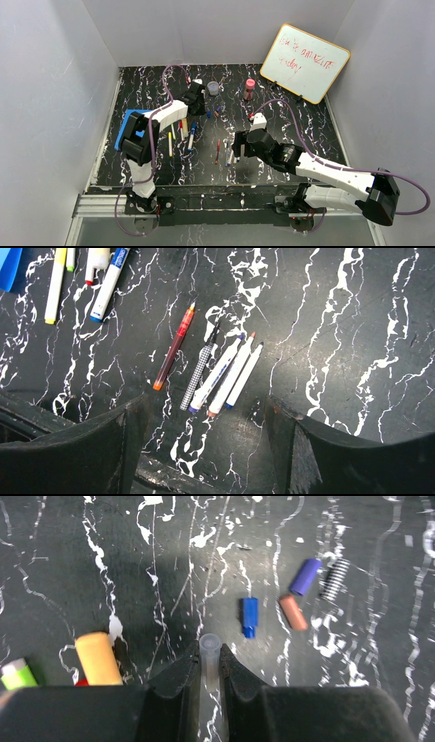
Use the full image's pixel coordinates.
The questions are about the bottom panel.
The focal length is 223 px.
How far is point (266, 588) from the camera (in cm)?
18.7
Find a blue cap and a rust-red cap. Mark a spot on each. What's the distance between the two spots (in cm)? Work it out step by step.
Blue cap: at (250, 616), depth ≈ 17.7 cm
Rust-red cap: at (292, 612), depth ≈ 18.4 cm
Gap across the image ≈ 3.7 cm
Depth gap = 18.4 - 17.7 = 0.7 cm
Distance = √(gap across the image² + depth gap²) = √(3.7² + 0.7²) = 3.8 cm
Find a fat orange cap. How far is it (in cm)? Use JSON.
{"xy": [97, 657], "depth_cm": 16.4}
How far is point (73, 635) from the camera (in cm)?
17.5
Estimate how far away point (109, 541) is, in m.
0.17
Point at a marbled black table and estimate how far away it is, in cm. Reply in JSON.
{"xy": [77, 557], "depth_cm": 16.4}
